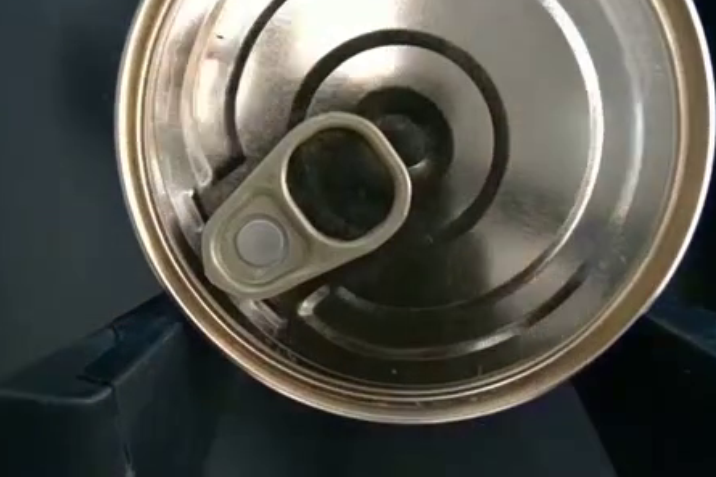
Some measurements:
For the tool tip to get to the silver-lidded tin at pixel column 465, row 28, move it 0.8 cm right, 5.0 cm up and 0.7 cm back.
